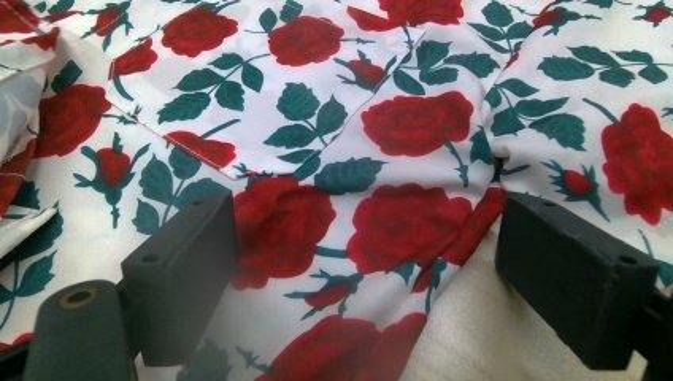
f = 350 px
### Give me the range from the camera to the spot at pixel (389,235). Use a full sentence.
In this image, the depth of the spot at pixel (389,235) is roughly 0.099 m.

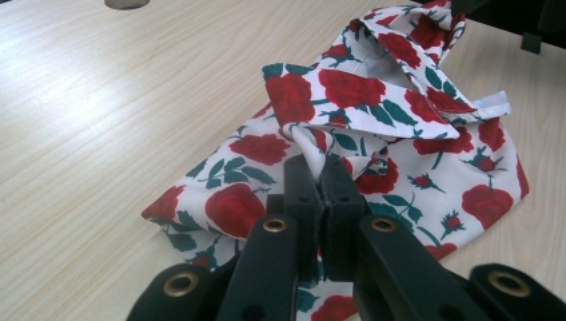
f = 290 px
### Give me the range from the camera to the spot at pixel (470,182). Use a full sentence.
In this image, the depth of the spot at pixel (470,182) is roughly 0.191 m.

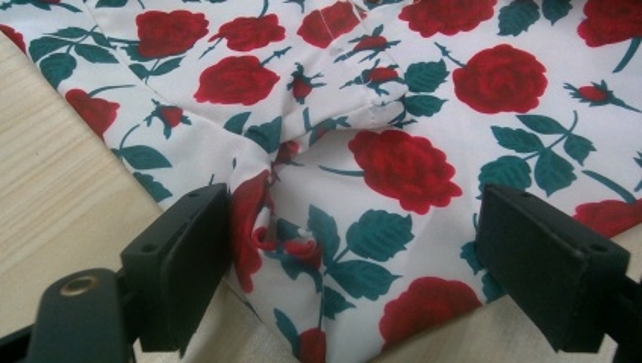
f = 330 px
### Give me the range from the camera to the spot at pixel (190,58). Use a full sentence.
In this image, the depth of the spot at pixel (190,58) is roughly 0.134 m.

